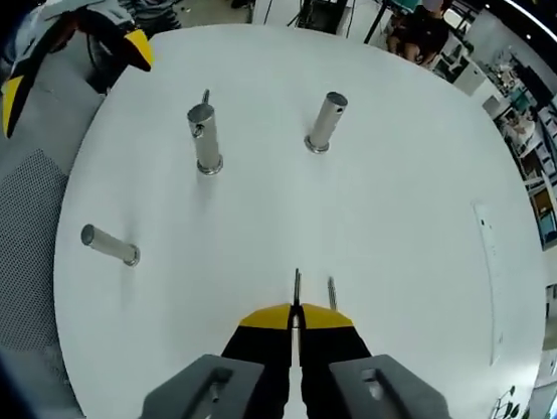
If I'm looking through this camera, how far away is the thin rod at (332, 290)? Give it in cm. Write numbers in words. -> sixteen centimetres
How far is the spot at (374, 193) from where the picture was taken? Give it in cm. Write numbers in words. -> twenty centimetres
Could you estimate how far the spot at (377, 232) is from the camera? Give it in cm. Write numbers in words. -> eighteen centimetres
